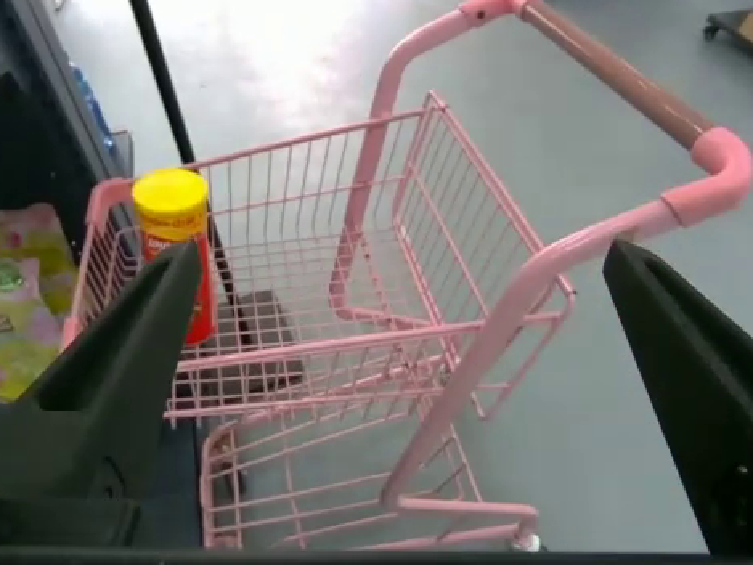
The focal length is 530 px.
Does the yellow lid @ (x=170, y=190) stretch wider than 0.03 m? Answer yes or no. yes
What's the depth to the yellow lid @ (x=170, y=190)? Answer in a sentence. The yellow lid @ (x=170, y=190) sits 504 mm from the camera.
